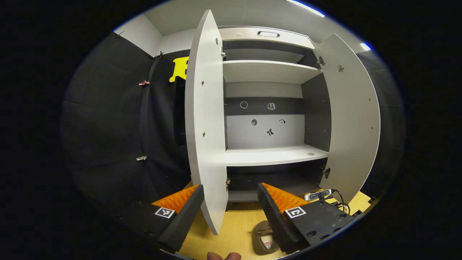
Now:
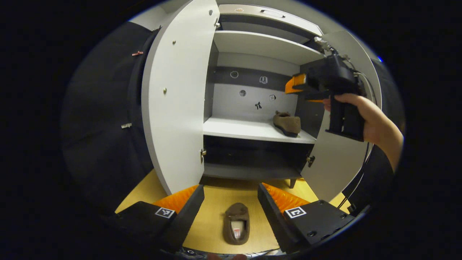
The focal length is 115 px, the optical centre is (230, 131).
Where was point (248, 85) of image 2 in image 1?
[257, 113]
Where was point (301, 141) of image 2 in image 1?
[315, 157]
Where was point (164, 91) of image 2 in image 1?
[203, 134]
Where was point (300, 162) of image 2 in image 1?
[317, 176]
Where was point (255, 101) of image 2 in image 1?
[267, 128]
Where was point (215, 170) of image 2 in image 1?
[238, 196]
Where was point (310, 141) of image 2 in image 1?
[324, 155]
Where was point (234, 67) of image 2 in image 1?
[242, 97]
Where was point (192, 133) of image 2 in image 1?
[218, 166]
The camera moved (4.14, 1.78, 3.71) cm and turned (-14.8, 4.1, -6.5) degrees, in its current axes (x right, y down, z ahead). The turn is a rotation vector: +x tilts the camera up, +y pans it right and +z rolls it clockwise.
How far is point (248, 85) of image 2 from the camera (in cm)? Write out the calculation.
Match in image 1: (257, 113)
Lens distortion: too large to triangulate
Estimated depth ≈ 58.8 cm
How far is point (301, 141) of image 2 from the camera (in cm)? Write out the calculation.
Match in image 1: (315, 157)
Lens distortion: too large to triangulate
Estimated depth ≈ 38.7 cm
